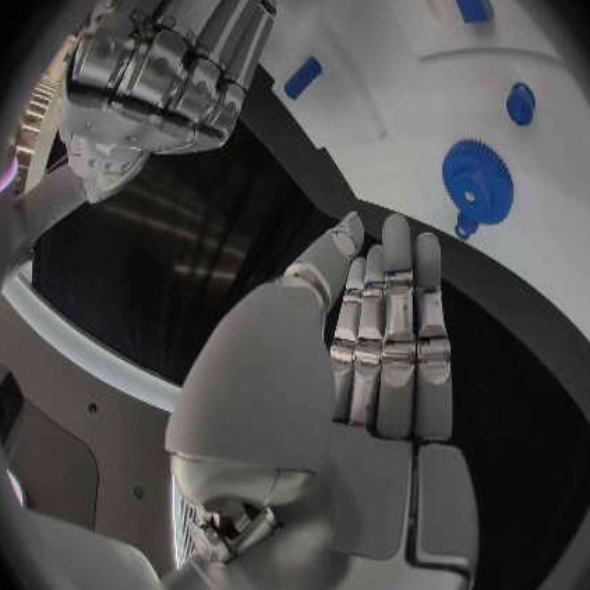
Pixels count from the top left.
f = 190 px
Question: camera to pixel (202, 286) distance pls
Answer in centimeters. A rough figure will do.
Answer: 109 centimeters

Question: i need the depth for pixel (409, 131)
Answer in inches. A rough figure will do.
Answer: 5 inches

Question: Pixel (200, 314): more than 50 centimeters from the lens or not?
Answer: Yes

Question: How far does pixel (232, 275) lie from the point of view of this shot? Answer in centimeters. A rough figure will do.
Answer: 112 centimeters

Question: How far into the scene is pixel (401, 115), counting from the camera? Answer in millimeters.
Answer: 119 millimeters

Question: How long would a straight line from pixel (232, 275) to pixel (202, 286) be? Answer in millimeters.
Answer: 190 millimeters

